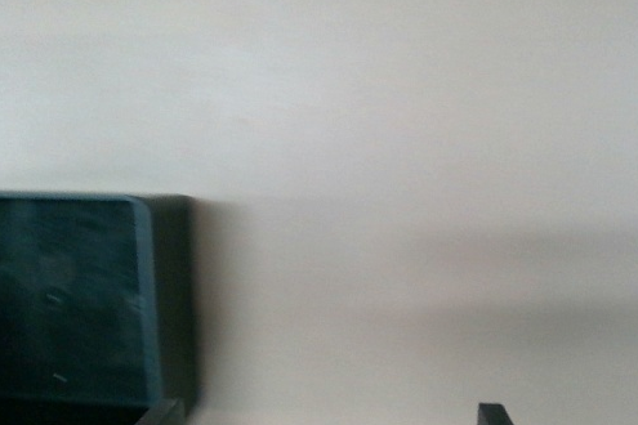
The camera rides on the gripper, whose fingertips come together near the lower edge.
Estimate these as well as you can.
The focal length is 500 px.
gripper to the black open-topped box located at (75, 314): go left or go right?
left
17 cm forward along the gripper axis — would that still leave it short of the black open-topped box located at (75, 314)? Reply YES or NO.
YES
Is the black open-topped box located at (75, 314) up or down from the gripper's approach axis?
down
